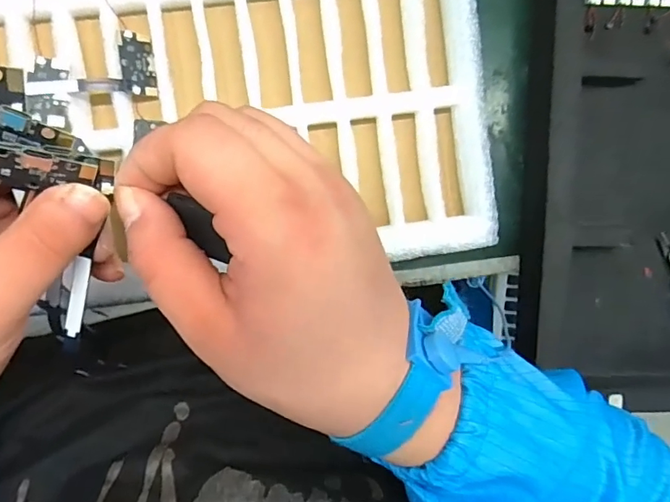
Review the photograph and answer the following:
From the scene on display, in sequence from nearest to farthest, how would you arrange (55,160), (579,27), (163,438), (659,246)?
1. (55,160)
2. (163,438)
3. (579,27)
4. (659,246)

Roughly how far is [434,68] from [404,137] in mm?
47

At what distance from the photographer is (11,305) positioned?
0.16m

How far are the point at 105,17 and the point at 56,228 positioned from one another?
0.527 feet

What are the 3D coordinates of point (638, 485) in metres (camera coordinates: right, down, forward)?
(0.140, 0.108, 0.239)

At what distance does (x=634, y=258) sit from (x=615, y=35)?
16.1cm

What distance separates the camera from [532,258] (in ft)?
1.16

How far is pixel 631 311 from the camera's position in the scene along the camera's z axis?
38.0 centimetres

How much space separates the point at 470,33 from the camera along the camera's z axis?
0.912 feet

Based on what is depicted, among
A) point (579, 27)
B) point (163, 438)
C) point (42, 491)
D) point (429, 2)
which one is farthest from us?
point (579, 27)

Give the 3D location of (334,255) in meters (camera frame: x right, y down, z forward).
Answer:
(0.000, 0.001, 0.154)

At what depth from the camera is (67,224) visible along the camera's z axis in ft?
0.53

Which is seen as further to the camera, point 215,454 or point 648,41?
point 648,41

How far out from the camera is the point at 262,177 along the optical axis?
14.7 cm

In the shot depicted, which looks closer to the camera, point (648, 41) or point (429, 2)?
point (429, 2)

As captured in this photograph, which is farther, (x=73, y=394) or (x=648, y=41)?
(x=648, y=41)

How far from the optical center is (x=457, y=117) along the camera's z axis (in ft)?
0.95

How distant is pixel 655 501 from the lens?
0.792 feet

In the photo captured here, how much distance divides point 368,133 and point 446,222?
0.07 m

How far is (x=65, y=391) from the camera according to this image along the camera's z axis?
0.27 m

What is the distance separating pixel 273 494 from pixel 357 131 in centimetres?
20.3

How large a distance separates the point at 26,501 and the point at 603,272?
1.239 ft

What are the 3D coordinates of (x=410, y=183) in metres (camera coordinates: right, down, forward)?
(0.047, -0.043, 0.310)
